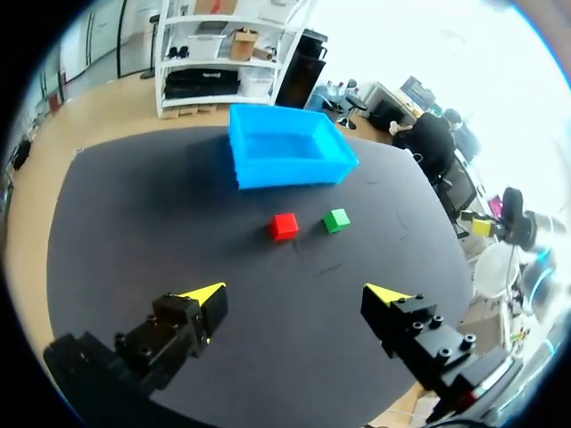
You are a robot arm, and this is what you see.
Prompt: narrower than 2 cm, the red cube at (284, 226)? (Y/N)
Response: N

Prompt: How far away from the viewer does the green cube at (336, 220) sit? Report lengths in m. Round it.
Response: 0.30 m

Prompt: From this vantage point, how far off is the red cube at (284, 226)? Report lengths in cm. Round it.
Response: 27 cm

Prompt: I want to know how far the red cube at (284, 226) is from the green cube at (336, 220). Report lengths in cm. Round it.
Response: 9 cm

